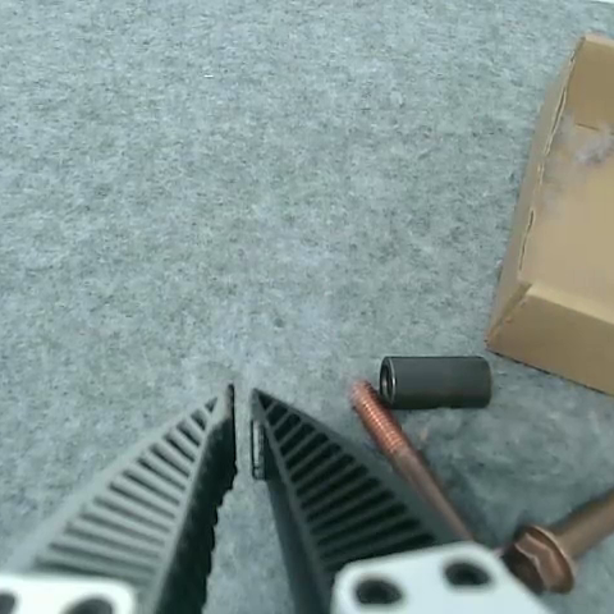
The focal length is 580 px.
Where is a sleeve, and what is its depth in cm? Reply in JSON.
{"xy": [436, 381], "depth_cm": 18.7}
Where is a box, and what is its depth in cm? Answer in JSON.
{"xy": [606, 347], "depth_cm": 18.7}
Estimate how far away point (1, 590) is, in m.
0.070
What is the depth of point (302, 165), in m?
0.256
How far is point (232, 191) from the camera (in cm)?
24.7
